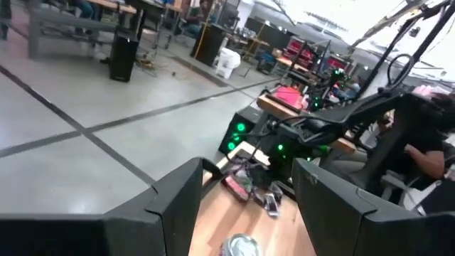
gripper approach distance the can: 0.16 metres
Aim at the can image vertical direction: Down
